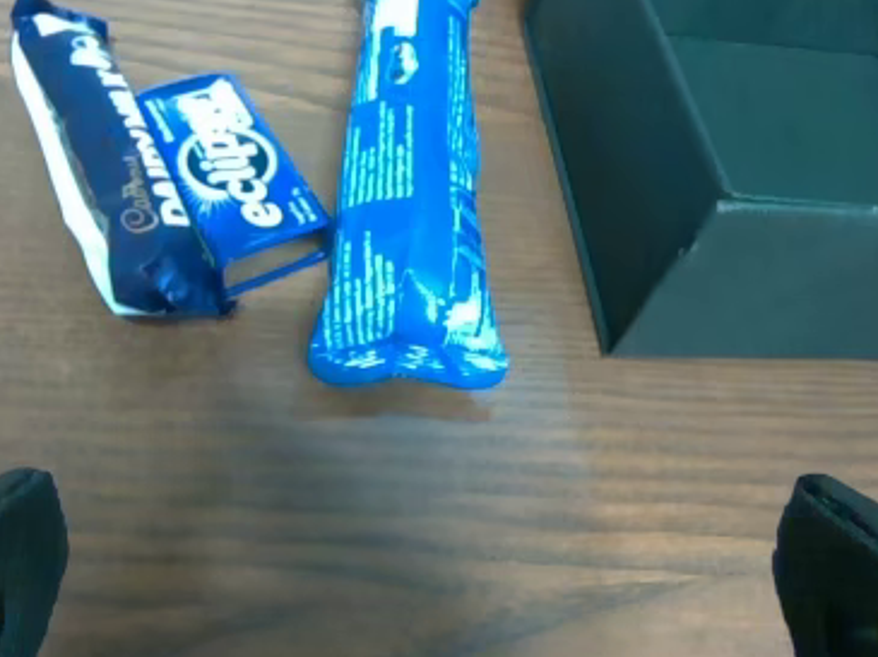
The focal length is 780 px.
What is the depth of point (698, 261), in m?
0.218
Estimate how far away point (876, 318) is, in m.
0.250
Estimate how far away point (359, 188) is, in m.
0.243
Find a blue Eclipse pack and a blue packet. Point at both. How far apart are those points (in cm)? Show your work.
Blue Eclipse pack: pixel (251, 203), depth ≈ 24.5 cm
Blue packet: pixel (405, 321), depth ≈ 22.1 cm
Difference in the image plane ≈ 5.9 cm
Depth difference = 24.5 − 22.1 = 2.4 cm
Straight-line distance = √(difference in the image plane² + depth difference²) = √(5.9² + 2.4²) = 6.4 cm
